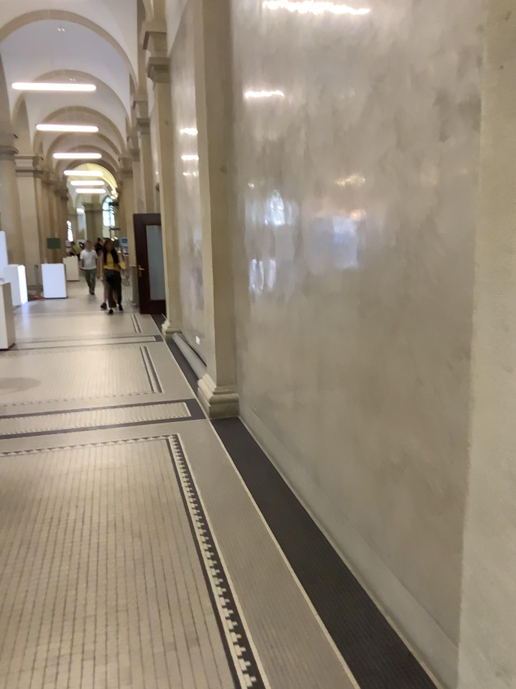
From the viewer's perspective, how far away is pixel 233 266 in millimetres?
4914

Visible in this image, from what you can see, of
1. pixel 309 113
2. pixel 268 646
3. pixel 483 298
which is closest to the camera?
pixel 483 298

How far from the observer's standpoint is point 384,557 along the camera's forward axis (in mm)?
2379

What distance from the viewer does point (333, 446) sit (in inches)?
114

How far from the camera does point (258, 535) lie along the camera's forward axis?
10.00 feet

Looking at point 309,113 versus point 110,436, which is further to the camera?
point 110,436

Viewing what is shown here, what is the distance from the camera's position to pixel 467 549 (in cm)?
146

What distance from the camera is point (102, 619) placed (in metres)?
2.40

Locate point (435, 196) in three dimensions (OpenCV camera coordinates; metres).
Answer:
(0.57, -0.47, 1.84)

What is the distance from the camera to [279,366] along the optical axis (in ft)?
12.2

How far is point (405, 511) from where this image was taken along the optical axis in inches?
85.4

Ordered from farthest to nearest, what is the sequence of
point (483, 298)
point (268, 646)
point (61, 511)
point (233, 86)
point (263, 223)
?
point (233, 86) > point (263, 223) > point (61, 511) > point (268, 646) > point (483, 298)

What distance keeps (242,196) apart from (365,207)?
232cm

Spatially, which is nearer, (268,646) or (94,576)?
(268,646)

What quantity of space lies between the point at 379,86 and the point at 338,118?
15.6 inches

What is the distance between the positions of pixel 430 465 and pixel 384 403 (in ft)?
1.24

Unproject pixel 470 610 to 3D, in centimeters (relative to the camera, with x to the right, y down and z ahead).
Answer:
(55, 70, 148)

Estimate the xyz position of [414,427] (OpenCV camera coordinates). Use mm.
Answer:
(564, 311, 2078)

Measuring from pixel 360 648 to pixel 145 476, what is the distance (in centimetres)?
203

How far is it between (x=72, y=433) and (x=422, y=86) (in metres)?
3.86

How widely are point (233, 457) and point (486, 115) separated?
10.6ft

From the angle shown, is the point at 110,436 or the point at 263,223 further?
the point at 110,436

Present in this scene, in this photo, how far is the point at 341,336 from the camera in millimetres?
2693
